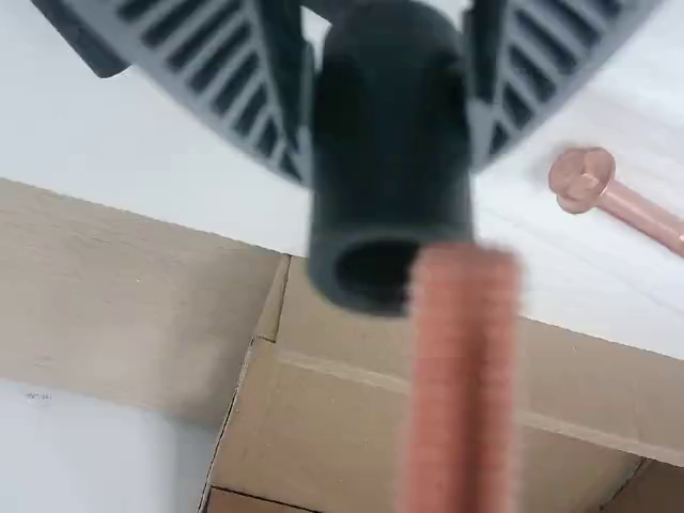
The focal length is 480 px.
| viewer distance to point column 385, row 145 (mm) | 103 |
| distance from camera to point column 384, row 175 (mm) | 101 |
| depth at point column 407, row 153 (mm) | 103 |
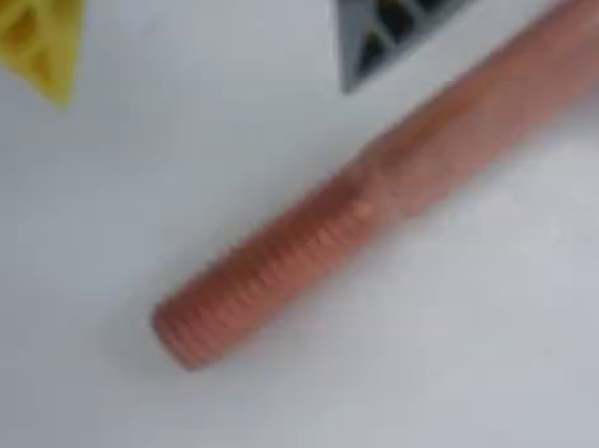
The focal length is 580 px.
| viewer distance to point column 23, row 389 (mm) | 165 |
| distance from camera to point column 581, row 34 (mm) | 143 |
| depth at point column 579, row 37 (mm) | 143 |
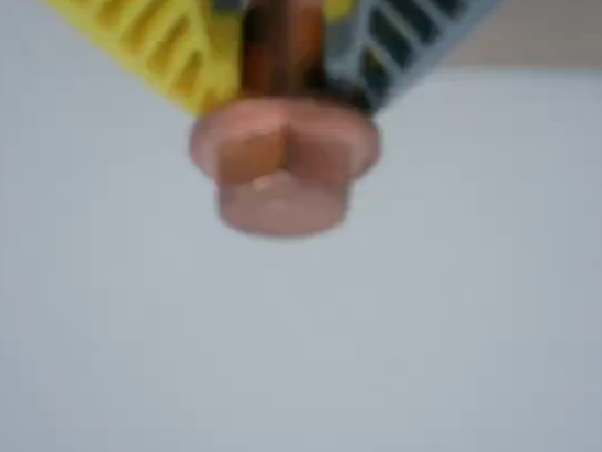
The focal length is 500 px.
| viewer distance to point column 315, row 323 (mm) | 366 |
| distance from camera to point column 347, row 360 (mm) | 369 |
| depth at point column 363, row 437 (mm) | 374 |
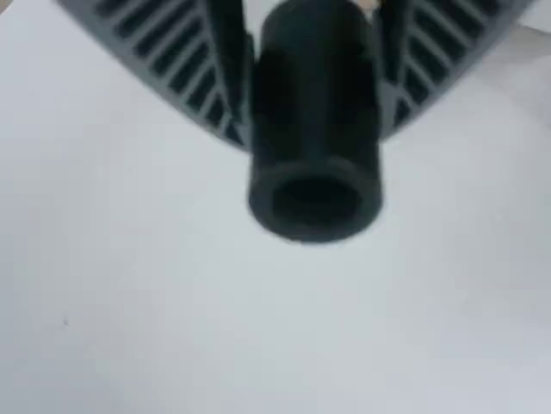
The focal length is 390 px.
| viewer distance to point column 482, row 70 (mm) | 231 |
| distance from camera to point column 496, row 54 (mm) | 229 |
